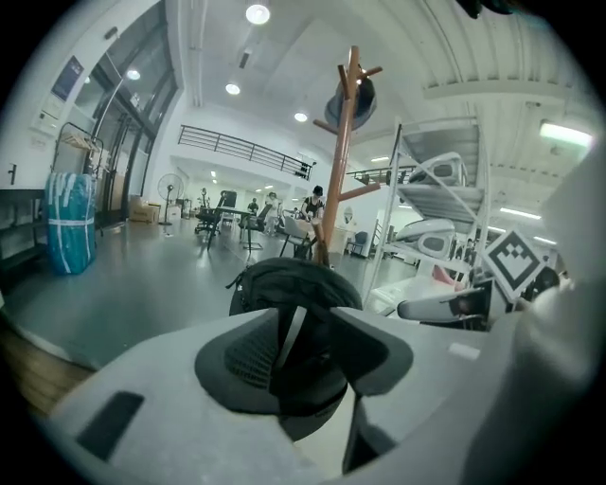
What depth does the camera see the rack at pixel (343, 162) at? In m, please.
0.31m.
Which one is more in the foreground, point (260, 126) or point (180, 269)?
Point (180, 269).
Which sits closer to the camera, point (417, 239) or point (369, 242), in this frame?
Point (417, 239).
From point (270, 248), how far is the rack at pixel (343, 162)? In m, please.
2.98m.
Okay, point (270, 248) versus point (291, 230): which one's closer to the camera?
Point (291, 230).
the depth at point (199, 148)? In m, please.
3.91m.
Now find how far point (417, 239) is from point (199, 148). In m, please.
6.36m.
